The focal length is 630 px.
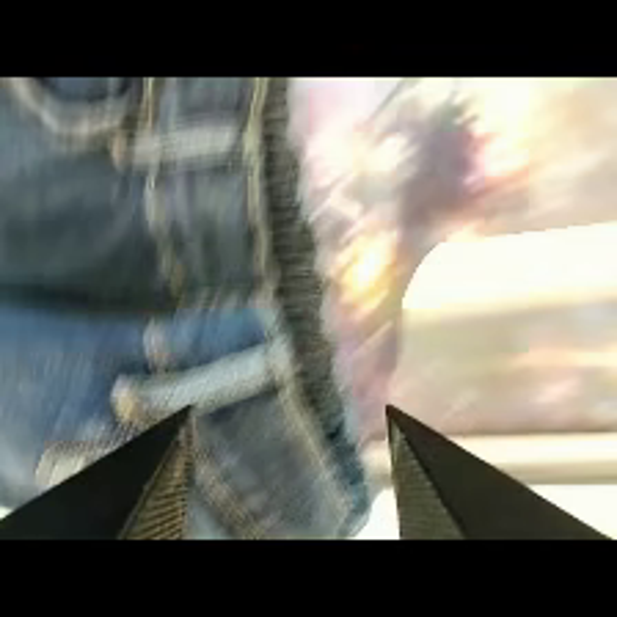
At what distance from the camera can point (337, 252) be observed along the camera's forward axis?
261 millimetres

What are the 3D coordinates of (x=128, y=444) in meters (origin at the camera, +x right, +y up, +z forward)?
(-0.031, -0.023, 0.140)

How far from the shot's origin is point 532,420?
278mm

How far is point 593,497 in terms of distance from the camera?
0.291m

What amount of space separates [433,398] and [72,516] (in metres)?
0.205

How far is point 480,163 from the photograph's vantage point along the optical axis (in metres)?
0.234

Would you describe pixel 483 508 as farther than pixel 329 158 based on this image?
No

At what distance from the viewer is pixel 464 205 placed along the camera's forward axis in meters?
0.242

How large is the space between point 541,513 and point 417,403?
18.1 cm

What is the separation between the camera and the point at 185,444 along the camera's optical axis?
15.3cm

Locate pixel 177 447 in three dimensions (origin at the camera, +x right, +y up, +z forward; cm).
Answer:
(-2.1, -2.4, 14.5)

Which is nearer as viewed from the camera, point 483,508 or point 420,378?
point 483,508

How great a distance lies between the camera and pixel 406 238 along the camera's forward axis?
0.252m

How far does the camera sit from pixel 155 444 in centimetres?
13.9

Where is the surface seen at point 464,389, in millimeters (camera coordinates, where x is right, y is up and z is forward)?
(86, -20, 276)

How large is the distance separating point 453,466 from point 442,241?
0.474 feet

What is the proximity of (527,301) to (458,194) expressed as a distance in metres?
0.053

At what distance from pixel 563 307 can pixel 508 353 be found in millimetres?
28

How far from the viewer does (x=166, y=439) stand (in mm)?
142

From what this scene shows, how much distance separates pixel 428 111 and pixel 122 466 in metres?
0.174

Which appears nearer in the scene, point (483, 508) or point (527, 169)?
point (483, 508)
